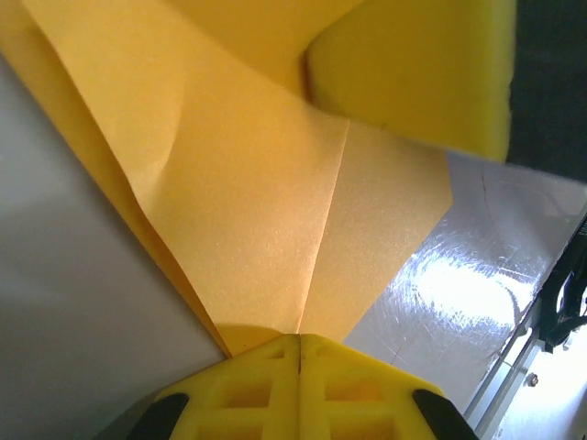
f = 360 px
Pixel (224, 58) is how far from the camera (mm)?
67
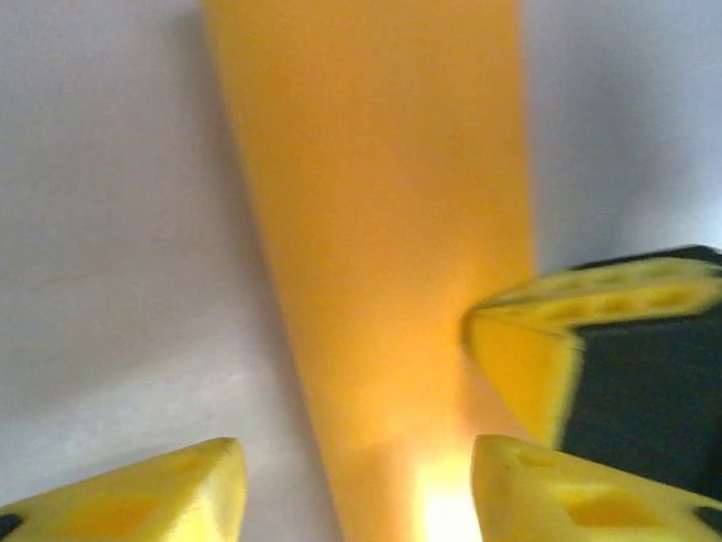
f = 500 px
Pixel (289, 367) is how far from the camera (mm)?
129
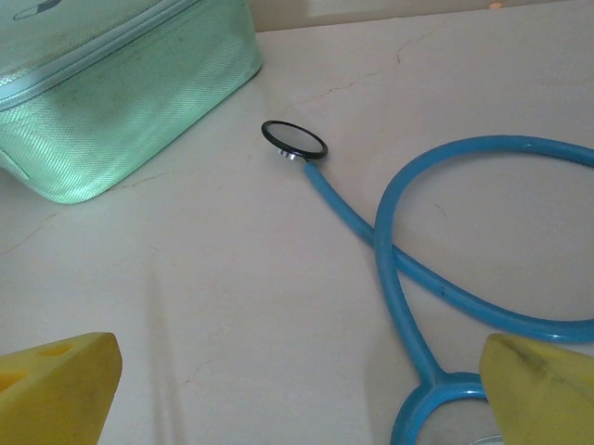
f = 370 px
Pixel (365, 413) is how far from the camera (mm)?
145
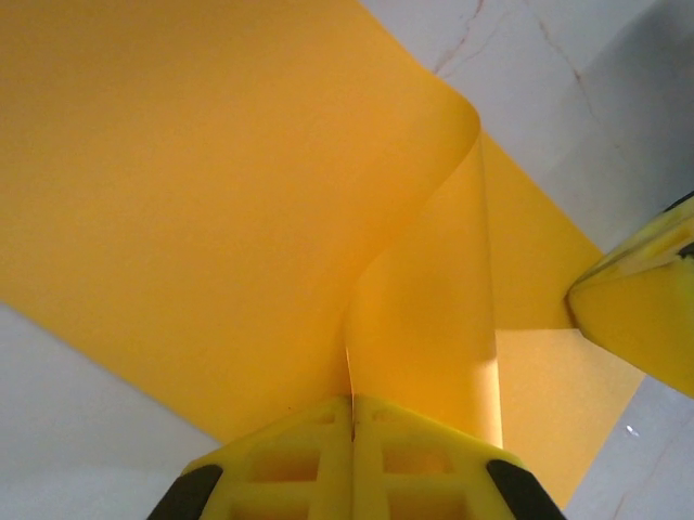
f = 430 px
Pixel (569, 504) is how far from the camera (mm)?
120
